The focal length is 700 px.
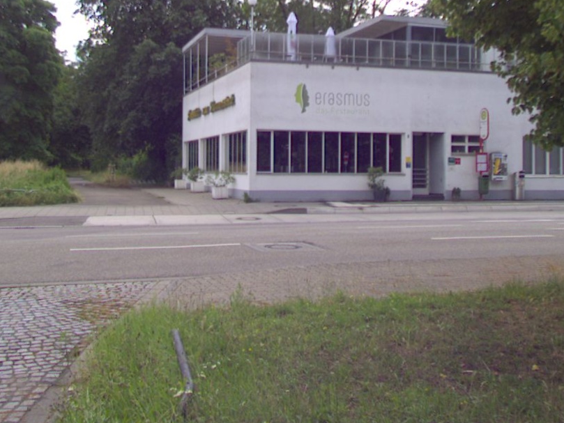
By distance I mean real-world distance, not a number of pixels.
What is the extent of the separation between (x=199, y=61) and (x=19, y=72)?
3525 cm

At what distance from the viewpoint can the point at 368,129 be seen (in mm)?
25979

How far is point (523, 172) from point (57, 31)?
5680cm

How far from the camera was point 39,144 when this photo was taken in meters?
69.4

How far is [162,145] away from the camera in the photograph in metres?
39.2

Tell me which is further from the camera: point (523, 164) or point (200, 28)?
point (200, 28)

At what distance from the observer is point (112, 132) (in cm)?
3882

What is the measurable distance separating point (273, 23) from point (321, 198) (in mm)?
23403

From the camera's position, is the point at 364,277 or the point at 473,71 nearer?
the point at 364,277

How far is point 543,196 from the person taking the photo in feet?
93.9

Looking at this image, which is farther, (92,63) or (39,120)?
(39,120)

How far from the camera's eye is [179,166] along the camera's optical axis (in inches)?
1460

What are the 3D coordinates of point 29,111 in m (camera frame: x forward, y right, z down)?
(66.78, -24.87, -9.60)

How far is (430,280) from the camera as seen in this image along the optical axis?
9319 millimetres

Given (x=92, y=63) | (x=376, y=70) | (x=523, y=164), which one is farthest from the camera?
(x=92, y=63)

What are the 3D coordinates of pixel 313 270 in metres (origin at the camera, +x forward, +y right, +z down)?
(10.99, 0.48, 0.88)

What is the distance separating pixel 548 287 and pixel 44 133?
70.3 meters

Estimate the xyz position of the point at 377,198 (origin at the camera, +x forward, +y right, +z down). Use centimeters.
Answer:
(2590, 349, -46)

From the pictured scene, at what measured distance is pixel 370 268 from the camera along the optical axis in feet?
33.4

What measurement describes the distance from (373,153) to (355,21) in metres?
26.4

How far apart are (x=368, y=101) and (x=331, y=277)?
1730 centimetres

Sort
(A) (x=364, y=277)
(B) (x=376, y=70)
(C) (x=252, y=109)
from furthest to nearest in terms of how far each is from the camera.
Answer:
(B) (x=376, y=70)
(C) (x=252, y=109)
(A) (x=364, y=277)

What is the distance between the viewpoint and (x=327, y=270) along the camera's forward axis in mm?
10014
